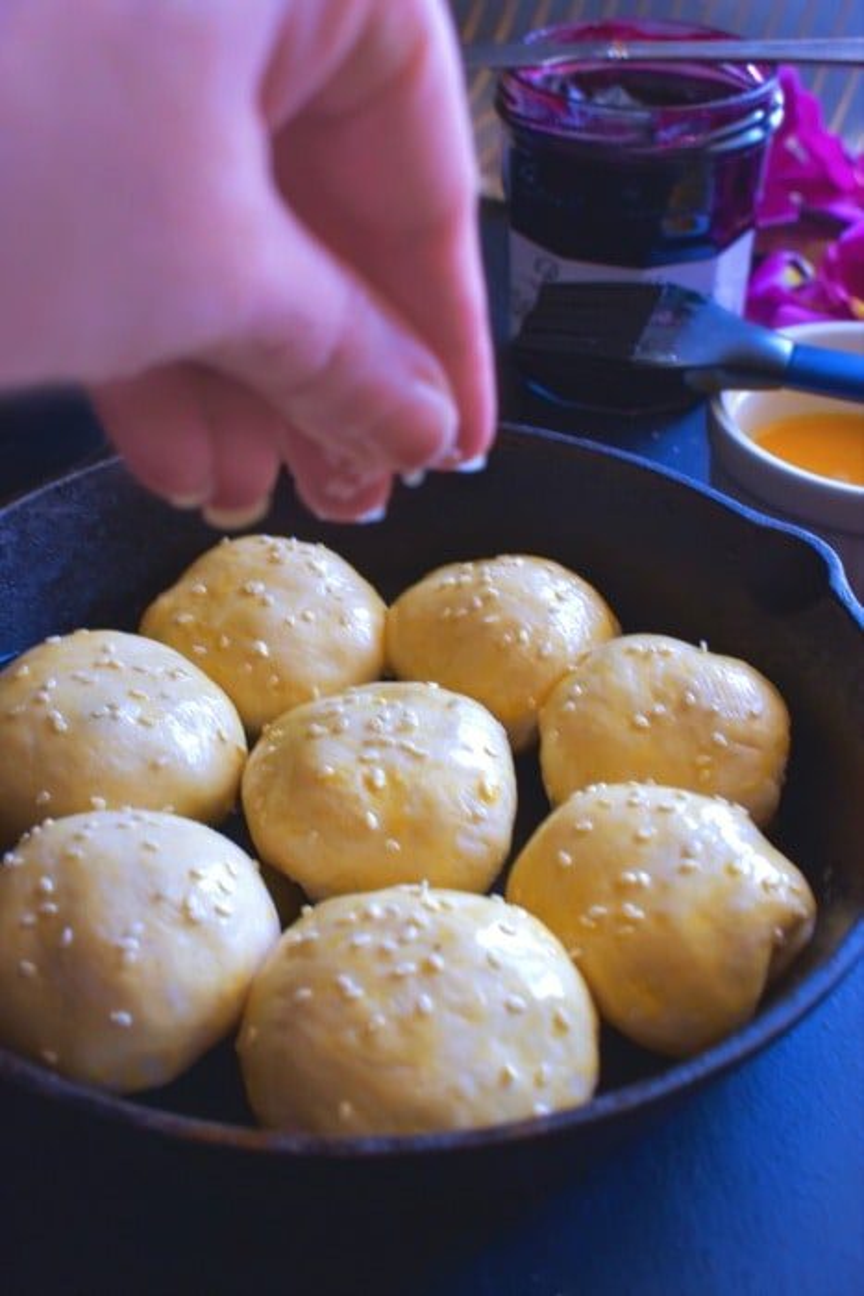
1. What does the glass jar seen at (633, 165) measure across, in centimetres?
8.7
2. Estimate how far from the lens the golden brown roll seen at (417, 1017) is. [centimetres]
37.5
3. Quick question, how long is the jar label seen at (681, 273), in centimetres?
7.3
